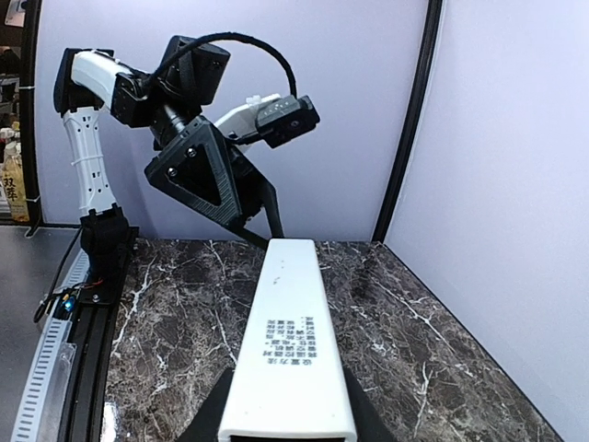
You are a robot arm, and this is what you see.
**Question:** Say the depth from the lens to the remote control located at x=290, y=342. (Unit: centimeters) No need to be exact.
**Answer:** About 9 cm

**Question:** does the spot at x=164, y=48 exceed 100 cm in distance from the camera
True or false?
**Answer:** False

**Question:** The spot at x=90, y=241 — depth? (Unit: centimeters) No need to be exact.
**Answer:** About 48 cm

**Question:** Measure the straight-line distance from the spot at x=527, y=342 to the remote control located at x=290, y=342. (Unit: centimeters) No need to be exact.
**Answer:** About 65 cm

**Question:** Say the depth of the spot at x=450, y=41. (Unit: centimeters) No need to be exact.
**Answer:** About 68 cm

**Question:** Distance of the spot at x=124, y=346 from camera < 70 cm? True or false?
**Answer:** True

